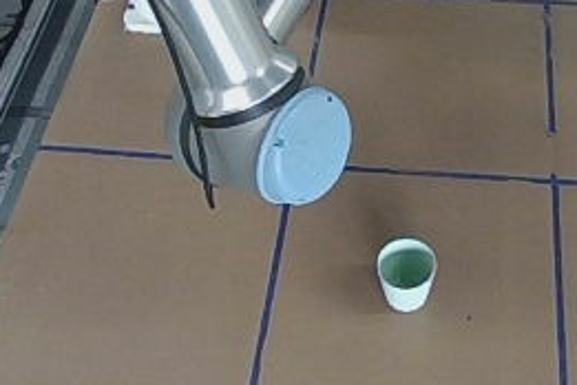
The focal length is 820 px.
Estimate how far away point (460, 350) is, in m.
1.079
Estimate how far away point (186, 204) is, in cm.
120.9
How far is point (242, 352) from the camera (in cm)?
107.9
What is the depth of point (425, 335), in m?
1.093
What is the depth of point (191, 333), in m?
1.093
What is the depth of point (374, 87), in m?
1.347
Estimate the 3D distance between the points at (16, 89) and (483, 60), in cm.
160.2
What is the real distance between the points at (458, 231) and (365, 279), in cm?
15.5
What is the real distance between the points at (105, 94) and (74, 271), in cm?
33.5
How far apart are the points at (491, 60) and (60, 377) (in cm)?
82.0
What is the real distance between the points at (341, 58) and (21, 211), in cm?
55.6
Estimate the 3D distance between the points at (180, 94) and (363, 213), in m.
0.395
